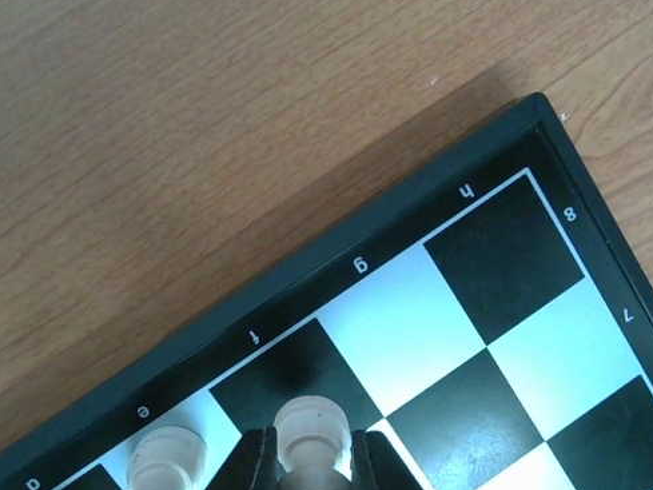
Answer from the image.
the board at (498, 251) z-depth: 0.132 m.
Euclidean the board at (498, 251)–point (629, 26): 0.077 m.
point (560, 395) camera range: 0.136 m.
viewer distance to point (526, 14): 0.146 m.
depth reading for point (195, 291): 0.139 m.
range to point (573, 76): 0.149 m.
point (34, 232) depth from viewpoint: 0.133 m.
